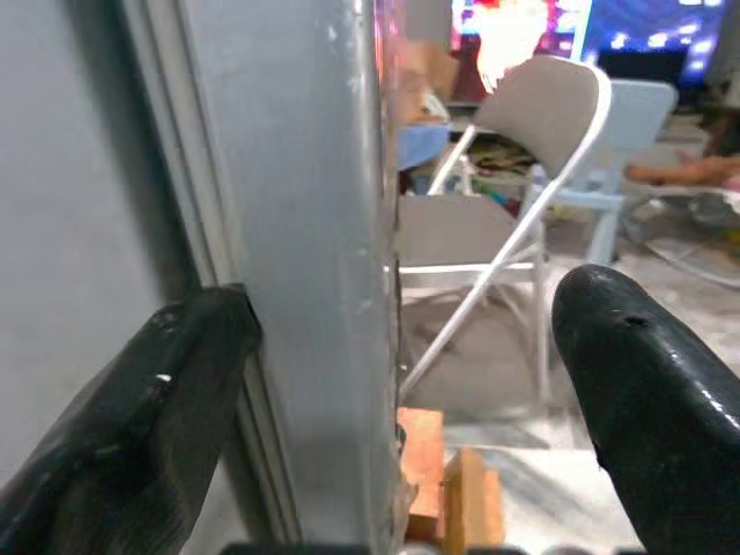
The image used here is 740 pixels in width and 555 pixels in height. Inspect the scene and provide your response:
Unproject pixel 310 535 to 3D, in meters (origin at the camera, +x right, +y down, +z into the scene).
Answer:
(-0.016, 0.068, 0.125)

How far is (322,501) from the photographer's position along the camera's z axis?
0.124 metres

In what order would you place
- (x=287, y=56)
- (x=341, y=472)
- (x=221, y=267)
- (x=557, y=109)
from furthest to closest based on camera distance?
(x=557, y=109)
(x=341, y=472)
(x=221, y=267)
(x=287, y=56)

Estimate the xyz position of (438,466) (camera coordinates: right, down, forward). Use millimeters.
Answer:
(111, 318, 794)

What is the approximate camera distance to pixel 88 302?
95 mm

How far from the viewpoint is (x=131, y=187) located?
0.084 m

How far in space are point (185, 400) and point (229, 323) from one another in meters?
0.021

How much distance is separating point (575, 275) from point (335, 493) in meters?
0.080

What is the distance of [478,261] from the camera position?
3.010 ft

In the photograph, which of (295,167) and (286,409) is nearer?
(295,167)

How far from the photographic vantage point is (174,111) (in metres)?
0.077

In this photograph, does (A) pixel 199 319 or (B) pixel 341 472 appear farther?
(B) pixel 341 472

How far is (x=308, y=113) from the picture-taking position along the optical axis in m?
0.075

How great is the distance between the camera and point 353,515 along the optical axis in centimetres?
12.4

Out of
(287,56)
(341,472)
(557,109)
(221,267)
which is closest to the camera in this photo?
(287,56)

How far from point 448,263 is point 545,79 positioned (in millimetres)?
428

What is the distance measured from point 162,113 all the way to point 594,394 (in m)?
0.087

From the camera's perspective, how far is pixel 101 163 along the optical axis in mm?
80

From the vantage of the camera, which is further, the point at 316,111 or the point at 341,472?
the point at 341,472

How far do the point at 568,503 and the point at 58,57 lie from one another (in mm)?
1066

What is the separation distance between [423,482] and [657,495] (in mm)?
769

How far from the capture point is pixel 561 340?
0.098 metres

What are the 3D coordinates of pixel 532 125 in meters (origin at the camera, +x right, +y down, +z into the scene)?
(0.320, -0.305, 0.943)
